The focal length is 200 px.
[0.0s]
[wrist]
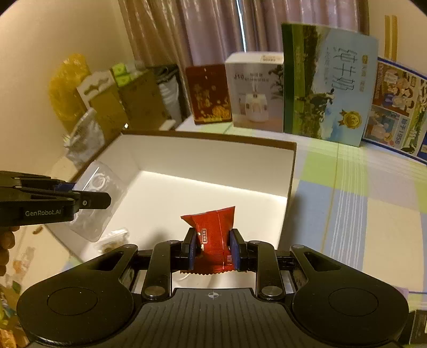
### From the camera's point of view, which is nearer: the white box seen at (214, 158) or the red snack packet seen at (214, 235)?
The red snack packet.

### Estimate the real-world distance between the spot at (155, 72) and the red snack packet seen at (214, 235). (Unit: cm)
146.3cm.

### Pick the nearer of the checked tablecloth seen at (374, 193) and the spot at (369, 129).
The checked tablecloth seen at (374, 193).

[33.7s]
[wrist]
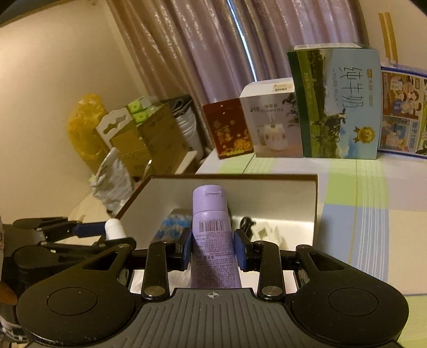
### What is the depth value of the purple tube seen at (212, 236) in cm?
12.9cm.

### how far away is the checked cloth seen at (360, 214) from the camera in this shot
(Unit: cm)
30.5cm.

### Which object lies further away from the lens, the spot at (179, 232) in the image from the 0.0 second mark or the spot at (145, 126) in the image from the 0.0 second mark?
The spot at (145, 126) in the image from the 0.0 second mark.

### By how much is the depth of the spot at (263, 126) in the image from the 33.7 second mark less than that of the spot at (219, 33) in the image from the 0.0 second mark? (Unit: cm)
62.5cm.

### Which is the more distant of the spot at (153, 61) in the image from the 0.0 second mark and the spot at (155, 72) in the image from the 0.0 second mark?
The spot at (153, 61) in the image from the 0.0 second mark.

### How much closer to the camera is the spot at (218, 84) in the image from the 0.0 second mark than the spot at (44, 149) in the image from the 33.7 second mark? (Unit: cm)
58.3cm.

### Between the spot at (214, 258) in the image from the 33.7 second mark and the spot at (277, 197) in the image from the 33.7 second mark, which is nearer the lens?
The spot at (214, 258) in the image from the 33.7 second mark.

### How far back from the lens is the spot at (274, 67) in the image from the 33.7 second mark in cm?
112.1cm.

